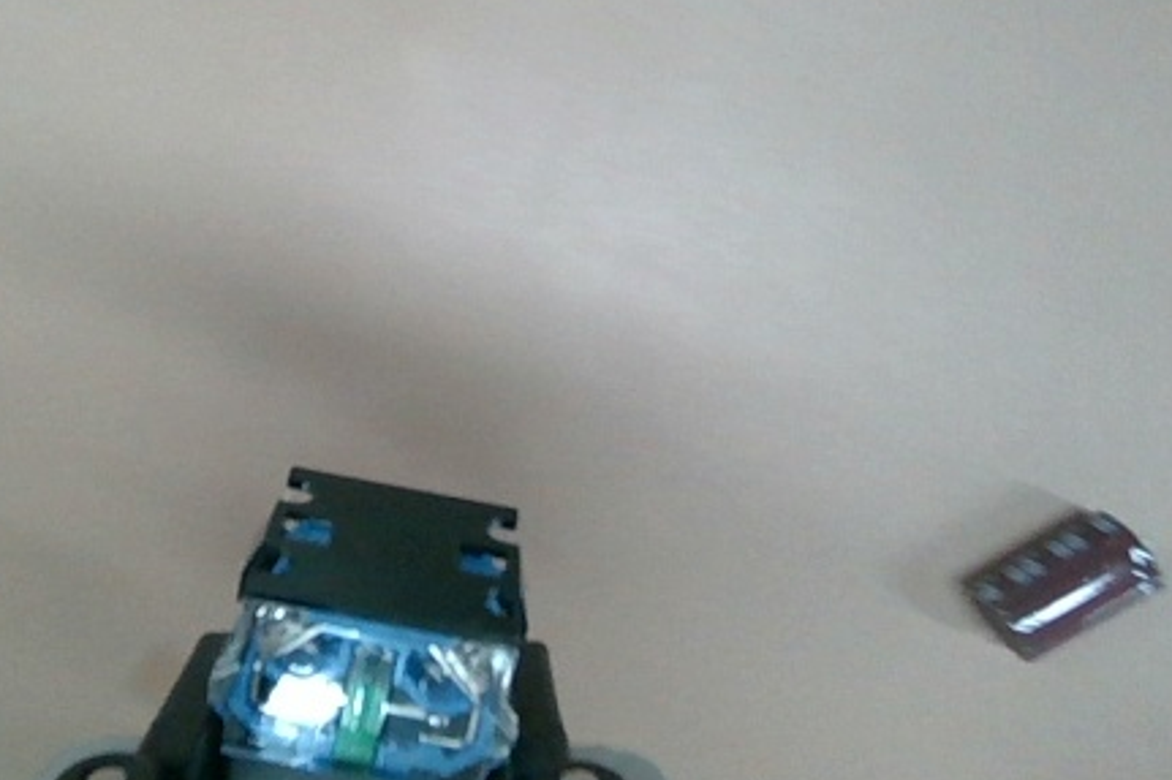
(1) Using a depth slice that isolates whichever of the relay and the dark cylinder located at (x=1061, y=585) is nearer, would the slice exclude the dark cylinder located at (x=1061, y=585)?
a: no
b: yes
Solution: b
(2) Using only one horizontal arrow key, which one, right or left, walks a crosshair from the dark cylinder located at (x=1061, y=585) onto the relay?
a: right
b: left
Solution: b
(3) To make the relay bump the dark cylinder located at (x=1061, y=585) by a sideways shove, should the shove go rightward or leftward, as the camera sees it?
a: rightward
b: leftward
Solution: a
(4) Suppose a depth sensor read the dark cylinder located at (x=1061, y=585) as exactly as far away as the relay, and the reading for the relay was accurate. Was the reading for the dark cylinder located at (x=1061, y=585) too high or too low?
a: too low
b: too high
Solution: a
